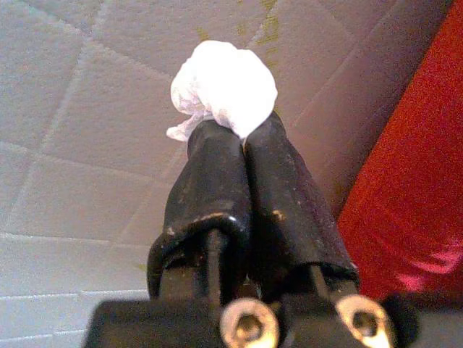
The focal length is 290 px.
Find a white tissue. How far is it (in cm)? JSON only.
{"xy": [224, 85], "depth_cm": 7.3}
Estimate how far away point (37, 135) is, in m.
0.208
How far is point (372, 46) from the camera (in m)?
0.268
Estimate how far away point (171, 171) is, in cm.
27.7
